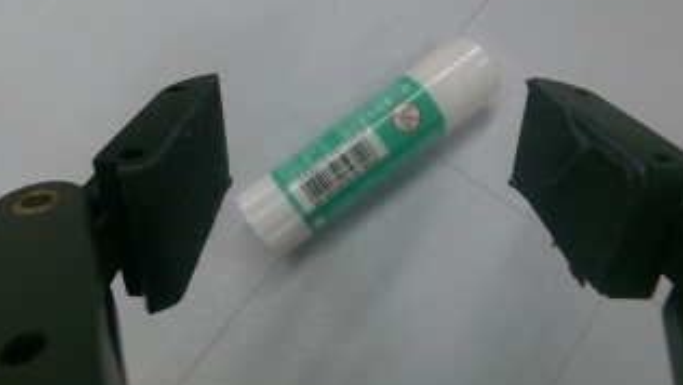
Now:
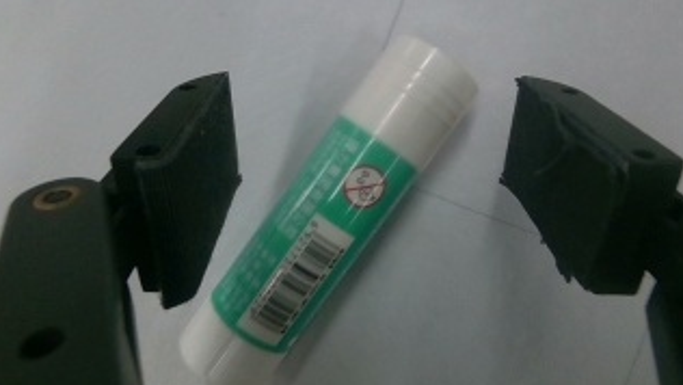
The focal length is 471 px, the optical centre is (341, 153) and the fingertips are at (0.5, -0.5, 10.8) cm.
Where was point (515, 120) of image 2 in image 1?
[525, 121]
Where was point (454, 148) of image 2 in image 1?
[472, 132]
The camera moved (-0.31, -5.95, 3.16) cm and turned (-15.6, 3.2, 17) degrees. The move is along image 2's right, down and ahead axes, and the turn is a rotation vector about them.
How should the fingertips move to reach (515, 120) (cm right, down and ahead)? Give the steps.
Same point in image 1: (525, 121)
Lens distortion: small
Corrected for the turn = (525, 121) rotated by (15.6, -3.2, -17) degrees = (470, -63)
Parallax in y = -63 − 120 = -183 px
Pixels from centre = -63 − 153 = -216 px
Depth = (focal length × move down − pixels from centre × move ahead) ÷ parallax = (471 × (-5.95) − (-216) × 3.16) ÷ (-183) = (-2802.45 − (-682.56)) ÷ (-183) = -2119.89 ÷ (-183) = 11.6 cm
Right of the camera = (x − centre x) × depth ÷ focal length = (515 − 341) × 11.6 ÷ 471 = 4.3 cm
Down from the camera = (y − centre y) × depth ÷ focal length = (120 − 153) × 11.6 ÷ 471 = -0.8 cm
From the fingertips = (right, down, depth) − fingertips = (4.3, -0.8, 11.6) − (0.5, -0.5, 10.8) = (3.8, -0.3, 0.8) cm
Would closing now pinch that exact spot? maybe
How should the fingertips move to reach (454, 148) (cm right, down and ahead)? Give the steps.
Same point in image 1: (472, 132)
Lens distortion: small
Corrected for the turn = (472, 132) rotated by (15.6, -3.2, -17) degrees = (419, -35)
Parallax in y = -35 − 148 = -183 px
Pixels from centre = -35 − 153 = -188 px
Depth = (focal length × move down − pixels from centre × move ahead) ÷ parallax = (471 × (-5.95) − (-188) × 3.16) ÷ (-183) = (-2802.45 − (-594.08)) ÷ (-183) = -2208.37 ÷ (-183) = 12.1 cm
Right of the camera = (x − centre x) × depth ÷ focal length = (454 − 341) × 12.1 ÷ 471 = 2.9 cm
Down from the camera = (y − centre y) × depth ÷ focal length = (148 − 153) × 12.1 ÷ 471 = -0.1 cm
From the fingertips = (right, down, depth) − fingertips = (2.9, -0.1, 12.1) − (0.5, -0.5, 10.8) = (2.4, 0.4, 1.3) cm
Would closing now pinch that exact spot? maybe
